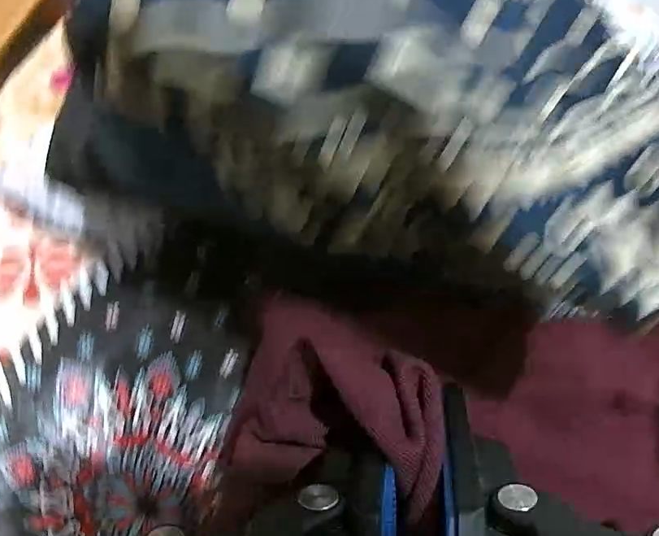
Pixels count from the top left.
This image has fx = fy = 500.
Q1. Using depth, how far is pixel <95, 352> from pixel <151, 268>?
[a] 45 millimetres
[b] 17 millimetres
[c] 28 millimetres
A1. a

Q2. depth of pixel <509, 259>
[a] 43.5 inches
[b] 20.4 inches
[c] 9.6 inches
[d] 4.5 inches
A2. d

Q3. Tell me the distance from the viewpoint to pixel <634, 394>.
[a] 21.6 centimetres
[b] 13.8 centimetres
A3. a

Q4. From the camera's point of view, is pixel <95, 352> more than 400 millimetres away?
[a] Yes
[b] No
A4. b

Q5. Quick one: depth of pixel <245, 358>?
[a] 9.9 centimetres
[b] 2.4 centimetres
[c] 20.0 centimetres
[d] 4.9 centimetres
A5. c

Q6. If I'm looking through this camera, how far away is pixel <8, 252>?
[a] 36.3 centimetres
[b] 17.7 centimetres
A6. b

